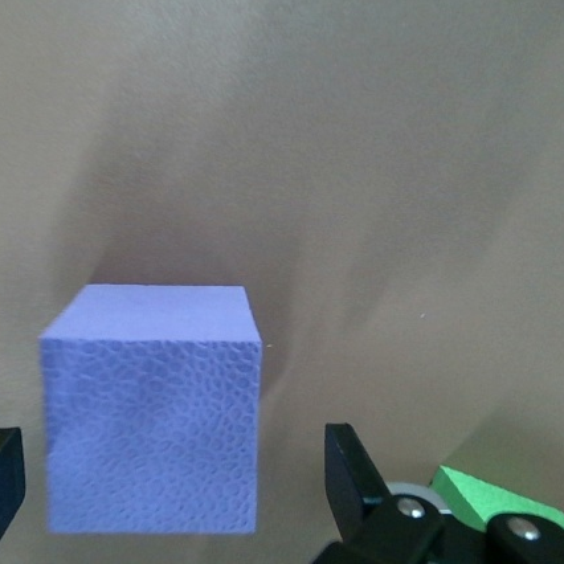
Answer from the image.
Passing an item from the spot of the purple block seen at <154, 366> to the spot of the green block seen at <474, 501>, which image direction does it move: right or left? Right
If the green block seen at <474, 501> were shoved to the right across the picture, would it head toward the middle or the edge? The edge
